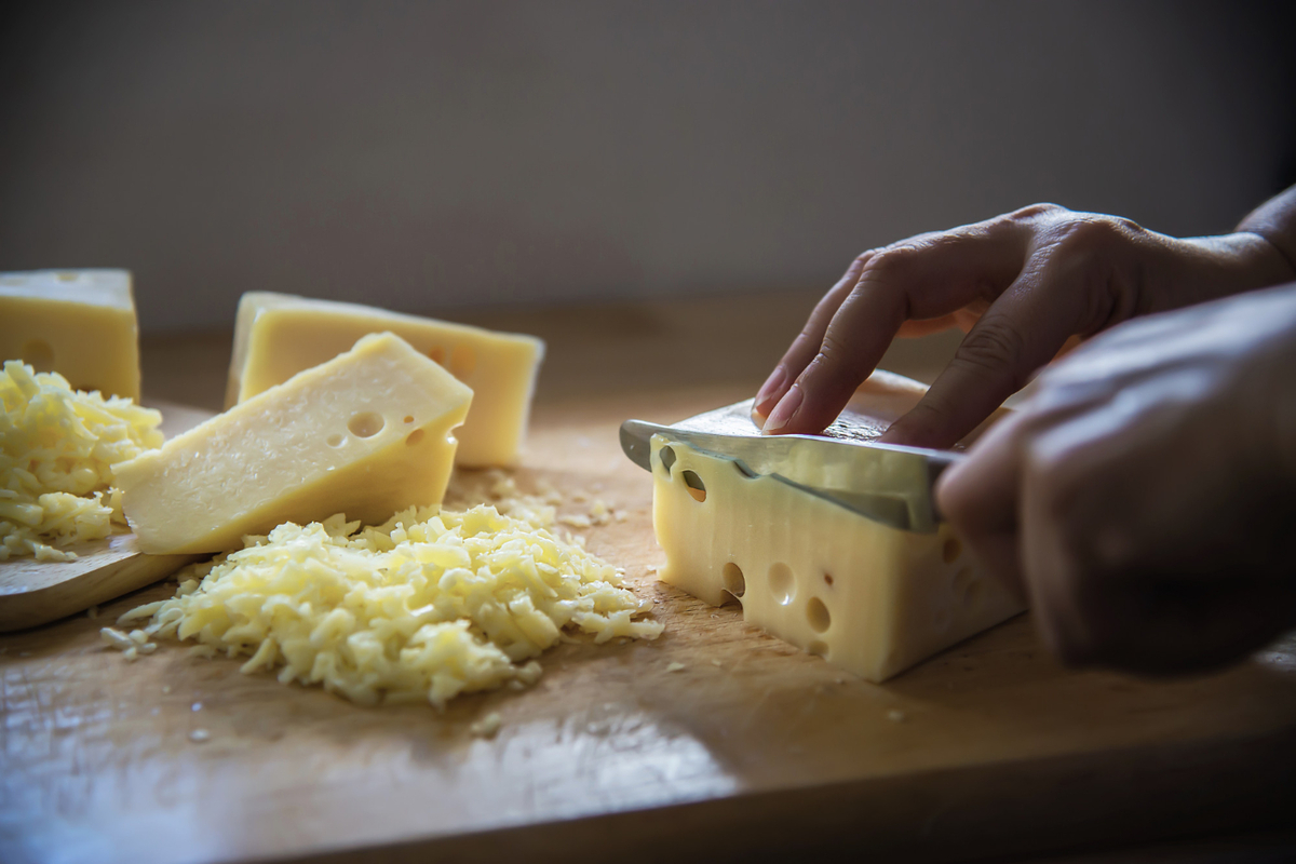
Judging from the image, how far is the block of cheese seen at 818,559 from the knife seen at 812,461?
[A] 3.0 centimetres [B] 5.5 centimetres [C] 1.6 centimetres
[A]
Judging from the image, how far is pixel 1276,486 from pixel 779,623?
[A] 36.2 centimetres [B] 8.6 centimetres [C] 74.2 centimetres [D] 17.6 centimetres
[D]
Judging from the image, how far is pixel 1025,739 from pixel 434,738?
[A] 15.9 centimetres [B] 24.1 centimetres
[A]
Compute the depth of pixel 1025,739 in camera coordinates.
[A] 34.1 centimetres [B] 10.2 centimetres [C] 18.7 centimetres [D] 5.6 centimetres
[A]
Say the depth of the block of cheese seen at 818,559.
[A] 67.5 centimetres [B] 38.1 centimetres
[B]
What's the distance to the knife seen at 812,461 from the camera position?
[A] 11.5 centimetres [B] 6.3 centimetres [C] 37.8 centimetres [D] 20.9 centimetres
[C]
